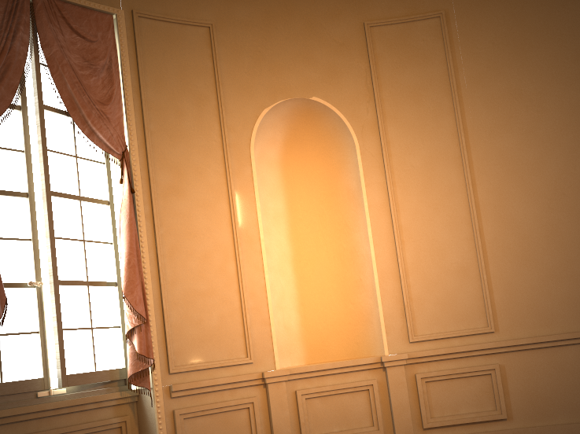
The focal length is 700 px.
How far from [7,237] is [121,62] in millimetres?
1617

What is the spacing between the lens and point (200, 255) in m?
5.40

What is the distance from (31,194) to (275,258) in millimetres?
2108

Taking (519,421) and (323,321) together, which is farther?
(323,321)

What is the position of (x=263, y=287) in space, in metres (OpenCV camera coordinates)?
(-0.21, 0.57, 5.57)

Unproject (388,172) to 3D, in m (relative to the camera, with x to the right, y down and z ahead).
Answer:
(0.84, -0.38, 5.99)

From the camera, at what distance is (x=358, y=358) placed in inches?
236

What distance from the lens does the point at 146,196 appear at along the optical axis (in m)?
5.26

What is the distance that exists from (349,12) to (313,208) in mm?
1750

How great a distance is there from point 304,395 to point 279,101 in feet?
8.06

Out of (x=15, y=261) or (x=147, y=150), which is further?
(x=147, y=150)

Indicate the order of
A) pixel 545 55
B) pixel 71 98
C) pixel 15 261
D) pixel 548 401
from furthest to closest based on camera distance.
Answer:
pixel 545 55, pixel 548 401, pixel 71 98, pixel 15 261

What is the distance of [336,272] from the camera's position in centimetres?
617

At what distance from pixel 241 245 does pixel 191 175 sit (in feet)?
2.22

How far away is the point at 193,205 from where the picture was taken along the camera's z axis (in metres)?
5.46

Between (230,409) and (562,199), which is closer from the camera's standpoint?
(230,409)

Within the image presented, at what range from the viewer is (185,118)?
561cm

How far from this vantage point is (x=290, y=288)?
240 inches

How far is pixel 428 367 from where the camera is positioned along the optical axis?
5.69m

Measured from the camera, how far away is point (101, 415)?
191 inches

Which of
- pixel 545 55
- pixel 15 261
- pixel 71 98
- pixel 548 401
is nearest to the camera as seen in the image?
pixel 15 261

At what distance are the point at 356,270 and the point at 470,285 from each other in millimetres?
968

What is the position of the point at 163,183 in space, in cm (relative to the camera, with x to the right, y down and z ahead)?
(-97, -25, 537)
